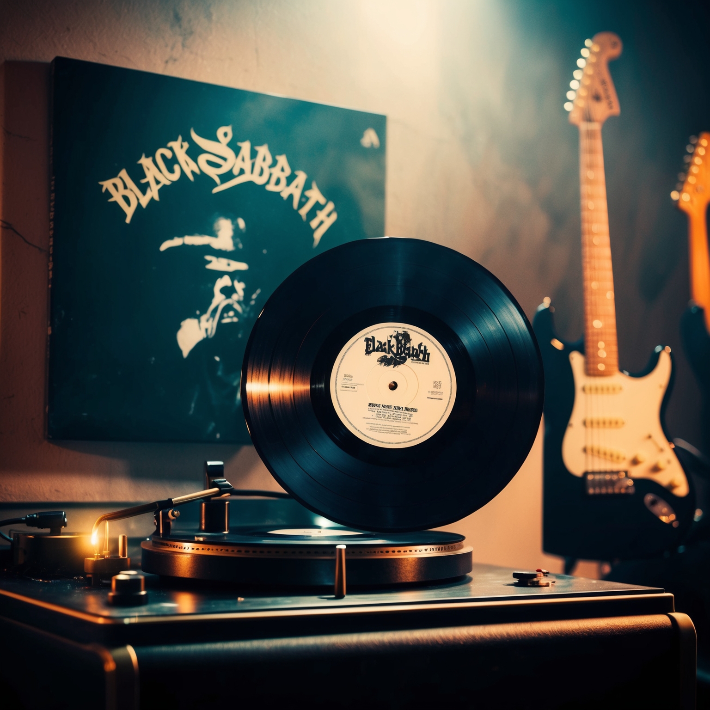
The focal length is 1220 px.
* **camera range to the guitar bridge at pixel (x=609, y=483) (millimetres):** 1937
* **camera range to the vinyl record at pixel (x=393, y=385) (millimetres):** 1390
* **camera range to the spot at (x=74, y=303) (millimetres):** 1668
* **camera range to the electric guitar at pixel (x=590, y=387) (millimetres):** 1959
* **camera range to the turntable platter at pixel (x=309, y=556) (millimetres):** 1272
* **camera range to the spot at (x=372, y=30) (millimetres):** 1911
